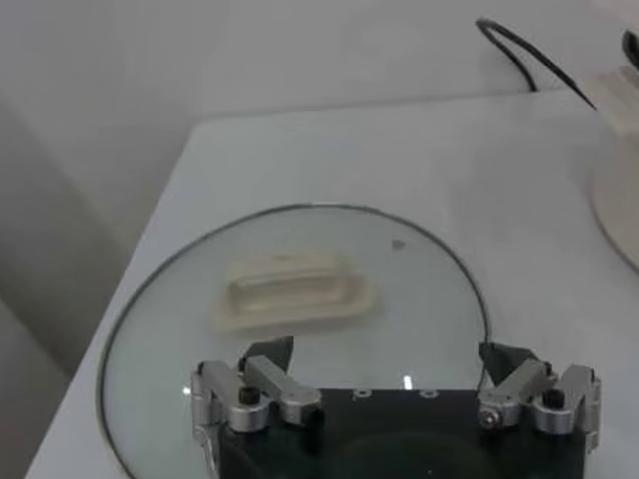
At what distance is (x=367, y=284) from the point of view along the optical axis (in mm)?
336

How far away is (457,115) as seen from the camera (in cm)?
57.0

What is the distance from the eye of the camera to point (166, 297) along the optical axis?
387mm

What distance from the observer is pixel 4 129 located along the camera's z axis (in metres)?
0.60

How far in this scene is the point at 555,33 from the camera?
550 millimetres

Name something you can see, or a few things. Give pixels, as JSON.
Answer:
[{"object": "glass lid", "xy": [166, 342]}]

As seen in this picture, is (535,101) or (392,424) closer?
(392,424)

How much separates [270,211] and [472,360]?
0.24 meters

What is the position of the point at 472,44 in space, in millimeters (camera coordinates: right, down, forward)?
(192, -244, 560)

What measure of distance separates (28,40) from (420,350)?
1.794ft

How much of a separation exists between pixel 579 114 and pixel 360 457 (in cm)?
55.6

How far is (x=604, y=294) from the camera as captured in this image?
340 millimetres

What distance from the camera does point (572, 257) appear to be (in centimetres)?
37.3

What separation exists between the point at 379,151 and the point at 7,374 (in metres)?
0.58

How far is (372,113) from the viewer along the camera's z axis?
595 millimetres

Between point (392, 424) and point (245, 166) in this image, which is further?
point (245, 166)

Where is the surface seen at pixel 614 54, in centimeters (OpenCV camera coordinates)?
(38.5, -24.2, 56.3)

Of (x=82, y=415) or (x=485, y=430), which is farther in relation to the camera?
(x=82, y=415)
